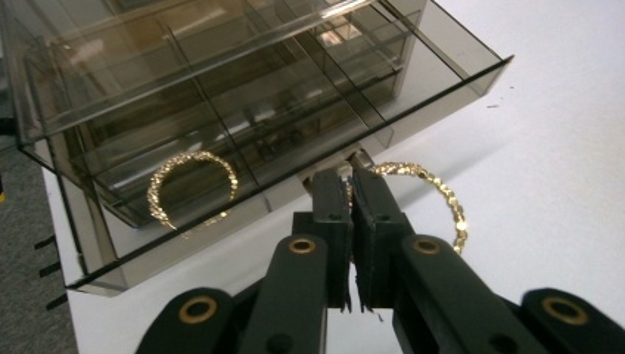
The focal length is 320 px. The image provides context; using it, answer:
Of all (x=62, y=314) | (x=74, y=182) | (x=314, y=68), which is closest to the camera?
(x=74, y=182)

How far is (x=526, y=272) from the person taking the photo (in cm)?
20.7

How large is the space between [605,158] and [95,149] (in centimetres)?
35.1

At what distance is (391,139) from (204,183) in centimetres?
13.5

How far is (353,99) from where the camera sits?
246 mm

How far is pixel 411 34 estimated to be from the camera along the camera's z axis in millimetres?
221

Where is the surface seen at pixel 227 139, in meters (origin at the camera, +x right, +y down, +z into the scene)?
(-0.054, -0.024, 0.205)

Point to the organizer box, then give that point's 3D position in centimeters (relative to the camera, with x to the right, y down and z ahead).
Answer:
(242,111), at (-4.2, -3.9, 19.3)

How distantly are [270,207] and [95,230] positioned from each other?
0.257 ft

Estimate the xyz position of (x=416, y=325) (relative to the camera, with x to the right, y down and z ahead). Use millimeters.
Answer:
(23, 32, 69)

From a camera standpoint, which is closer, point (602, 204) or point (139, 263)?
point (139, 263)

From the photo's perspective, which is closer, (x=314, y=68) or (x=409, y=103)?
(x=314, y=68)

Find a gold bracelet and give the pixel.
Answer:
[431, 195]

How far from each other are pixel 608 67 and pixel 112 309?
0.46m

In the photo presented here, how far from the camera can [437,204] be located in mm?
232

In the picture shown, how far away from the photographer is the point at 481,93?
7.34 inches

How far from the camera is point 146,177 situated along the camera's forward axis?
0.628 feet

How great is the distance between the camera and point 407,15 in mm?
211

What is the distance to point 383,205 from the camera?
3.30 inches
